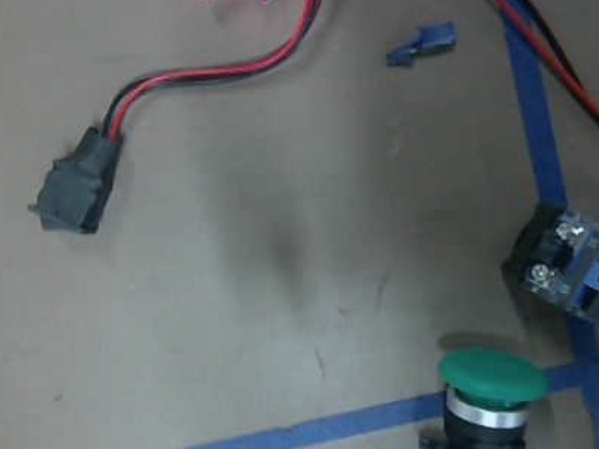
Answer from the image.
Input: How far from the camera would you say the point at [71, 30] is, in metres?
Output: 0.262
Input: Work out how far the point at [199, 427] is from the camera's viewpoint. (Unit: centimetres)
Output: 27.0
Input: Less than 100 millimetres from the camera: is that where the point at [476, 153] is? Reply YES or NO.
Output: NO
